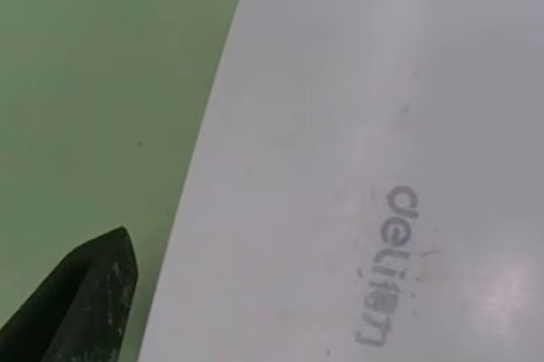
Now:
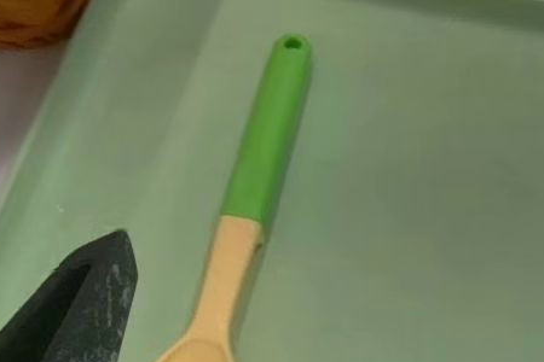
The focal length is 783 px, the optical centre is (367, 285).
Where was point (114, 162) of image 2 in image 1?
out of view
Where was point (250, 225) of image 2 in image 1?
out of view
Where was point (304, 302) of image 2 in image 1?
out of view
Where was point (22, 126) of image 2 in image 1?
out of view
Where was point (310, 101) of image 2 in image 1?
out of view
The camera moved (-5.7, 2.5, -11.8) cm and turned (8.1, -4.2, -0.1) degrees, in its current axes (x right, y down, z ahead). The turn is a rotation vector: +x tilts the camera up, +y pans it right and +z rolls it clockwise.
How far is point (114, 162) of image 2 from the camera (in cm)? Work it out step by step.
In image 1: out of view, so can't triangulate
Estimated depth: about 26.9 cm
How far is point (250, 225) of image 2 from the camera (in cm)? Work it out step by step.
In image 1: out of view, so can't triangulate
Estimated depth: about 24.5 cm
